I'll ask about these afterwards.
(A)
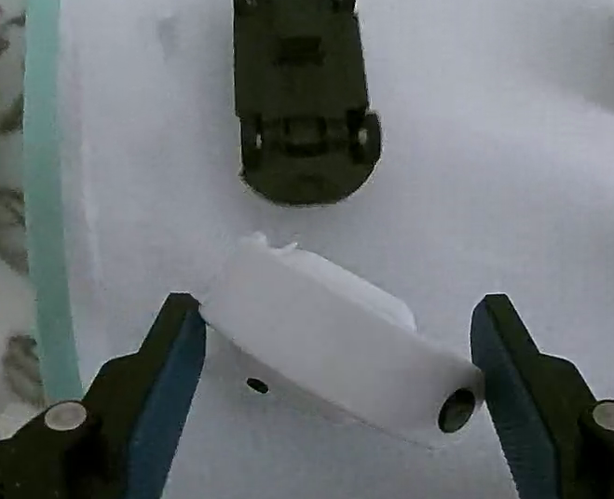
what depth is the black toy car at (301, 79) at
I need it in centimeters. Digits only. 14.3
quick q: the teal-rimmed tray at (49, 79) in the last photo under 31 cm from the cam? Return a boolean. true
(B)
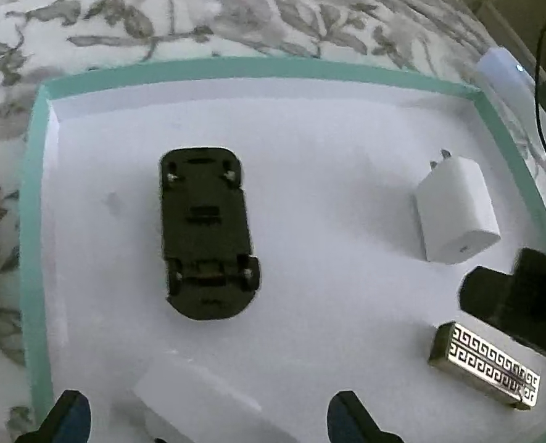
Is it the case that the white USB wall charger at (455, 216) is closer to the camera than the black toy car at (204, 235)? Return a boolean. false
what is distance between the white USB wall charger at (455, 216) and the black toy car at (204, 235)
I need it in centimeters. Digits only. 12.1
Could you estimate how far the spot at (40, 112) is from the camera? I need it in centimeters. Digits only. 15.5
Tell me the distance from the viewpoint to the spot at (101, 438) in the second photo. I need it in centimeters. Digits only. 12.1
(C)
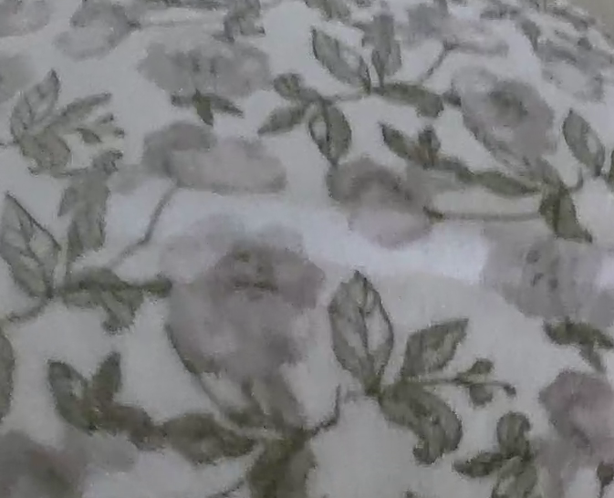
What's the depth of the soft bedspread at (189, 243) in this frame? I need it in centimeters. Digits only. 22.9
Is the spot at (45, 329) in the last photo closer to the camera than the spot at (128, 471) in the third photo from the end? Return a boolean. false
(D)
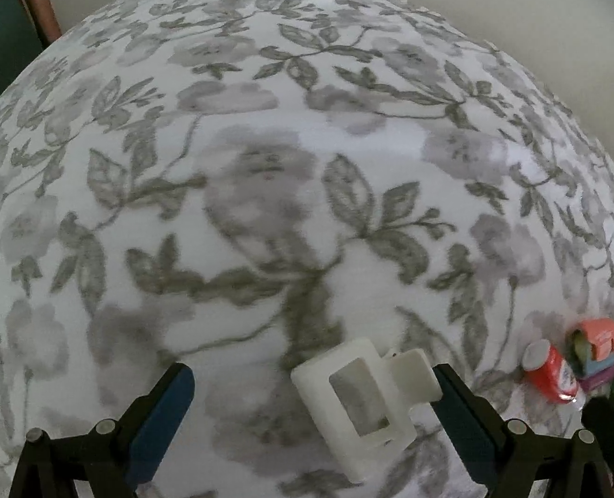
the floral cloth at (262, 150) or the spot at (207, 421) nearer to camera spot at (207, 421)
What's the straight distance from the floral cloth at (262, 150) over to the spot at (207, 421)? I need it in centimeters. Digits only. 14.1
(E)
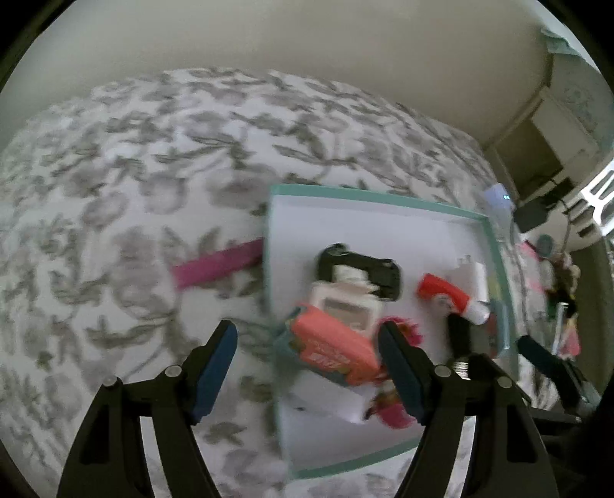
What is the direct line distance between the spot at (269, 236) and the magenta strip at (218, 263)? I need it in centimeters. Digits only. 5.0
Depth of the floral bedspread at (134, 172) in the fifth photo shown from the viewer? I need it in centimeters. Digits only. 19.8
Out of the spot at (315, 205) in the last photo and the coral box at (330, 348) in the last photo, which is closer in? coral box at (330, 348) in the last photo
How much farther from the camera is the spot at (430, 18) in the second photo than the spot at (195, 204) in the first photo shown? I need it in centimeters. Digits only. 20.0
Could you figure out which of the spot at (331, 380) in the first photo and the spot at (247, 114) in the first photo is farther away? spot at (247, 114) in the first photo
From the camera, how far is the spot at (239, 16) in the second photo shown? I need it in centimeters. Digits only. 25.7
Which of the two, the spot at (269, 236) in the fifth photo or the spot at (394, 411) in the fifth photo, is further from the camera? spot at (269, 236) in the fifth photo
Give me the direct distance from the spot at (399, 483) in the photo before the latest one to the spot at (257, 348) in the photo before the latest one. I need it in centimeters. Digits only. 10.1
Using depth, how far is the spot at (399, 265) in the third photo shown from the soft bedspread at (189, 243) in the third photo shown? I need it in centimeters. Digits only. 8.7
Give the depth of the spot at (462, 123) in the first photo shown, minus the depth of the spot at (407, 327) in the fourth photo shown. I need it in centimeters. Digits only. 4.0
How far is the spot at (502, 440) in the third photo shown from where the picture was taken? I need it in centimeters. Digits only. 19.3
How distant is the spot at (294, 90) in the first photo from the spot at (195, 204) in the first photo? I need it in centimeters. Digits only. 4.4
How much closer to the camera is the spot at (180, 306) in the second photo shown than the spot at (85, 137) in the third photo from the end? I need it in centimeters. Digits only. 13.1
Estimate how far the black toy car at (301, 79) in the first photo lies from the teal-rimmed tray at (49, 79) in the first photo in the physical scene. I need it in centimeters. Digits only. 7.0
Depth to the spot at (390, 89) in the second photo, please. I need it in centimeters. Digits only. 23.9
